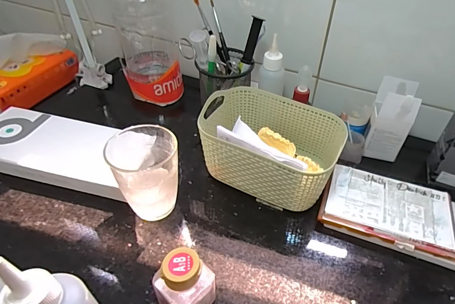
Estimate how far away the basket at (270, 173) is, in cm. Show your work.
Edge pixels: (197, 120), (333, 169)
True span: about 18.7 cm
Apparent span = sqrt((333 - 197)^2 + (169 - 120)^2) = 145 px
Focal length: about 310 px
Depth = focal length * true span / apparent span = 310 * 18.7 / 145 = 40.0 cm
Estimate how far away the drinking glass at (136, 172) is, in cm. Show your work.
Edge pixels: (145, 124), (145, 221)
True span: about 10.6 cm
Apparent span = 221 - 124 = 97 px
Depth = focal length * true span / apparent span = 310 * 10.6 / 97 = 33.9 cm
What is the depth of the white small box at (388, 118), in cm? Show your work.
Edge pixels: (403, 78), (384, 160)
True span: about 12.7 cm
Apparent span = sqrt((403 - 384)^2 + (160 - 78)^2) = 84 px
Depth = focal length * true span / apparent span = 310 * 12.7 / 84 = 46.9 cm
